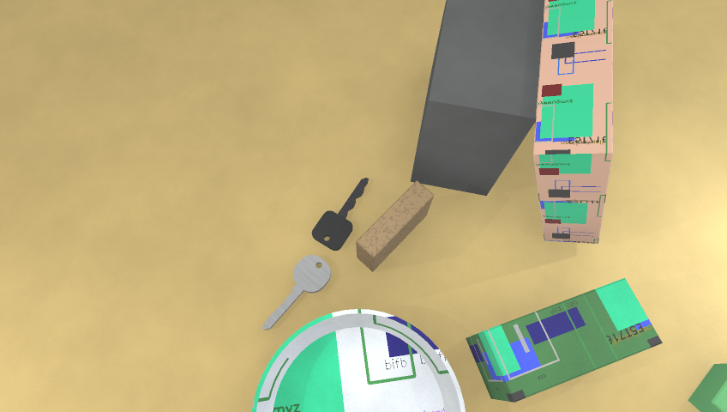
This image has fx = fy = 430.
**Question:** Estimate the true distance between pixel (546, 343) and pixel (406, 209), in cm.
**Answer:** 10.3 cm

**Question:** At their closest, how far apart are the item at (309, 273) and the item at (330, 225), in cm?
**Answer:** 0.9 cm

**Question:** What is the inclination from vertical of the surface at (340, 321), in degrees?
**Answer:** 21°

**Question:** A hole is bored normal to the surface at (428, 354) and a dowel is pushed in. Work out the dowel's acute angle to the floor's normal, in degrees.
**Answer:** 68°

